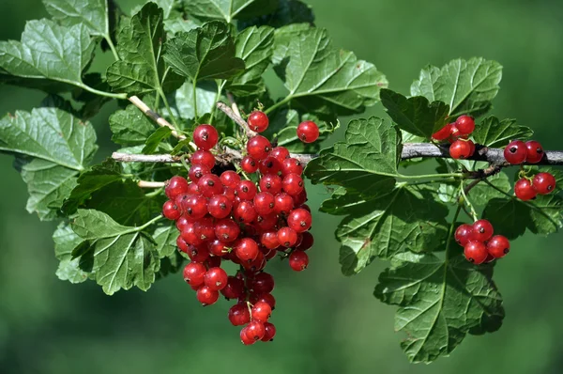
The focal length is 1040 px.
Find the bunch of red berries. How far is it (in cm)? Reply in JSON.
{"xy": [241, 224], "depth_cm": 39.7}
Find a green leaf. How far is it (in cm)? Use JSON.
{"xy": [439, 303], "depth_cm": 45.1}
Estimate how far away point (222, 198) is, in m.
0.380
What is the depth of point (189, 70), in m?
0.416
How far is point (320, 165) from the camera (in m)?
0.394
